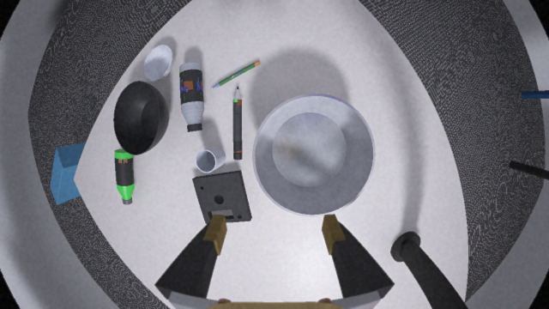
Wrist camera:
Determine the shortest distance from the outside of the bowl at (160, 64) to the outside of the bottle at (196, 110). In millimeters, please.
27 millimetres

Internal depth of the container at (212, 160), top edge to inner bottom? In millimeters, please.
46 millimetres

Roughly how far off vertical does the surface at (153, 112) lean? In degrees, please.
90 deg

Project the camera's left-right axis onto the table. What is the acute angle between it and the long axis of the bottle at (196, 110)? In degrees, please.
84 deg

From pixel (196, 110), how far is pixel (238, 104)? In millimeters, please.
79 millimetres

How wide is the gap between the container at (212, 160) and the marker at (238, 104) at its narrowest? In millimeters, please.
19 millimetres

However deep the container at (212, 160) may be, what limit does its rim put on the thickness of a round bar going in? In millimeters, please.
38 millimetres

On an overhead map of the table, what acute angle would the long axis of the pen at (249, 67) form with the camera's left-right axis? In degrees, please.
27 deg

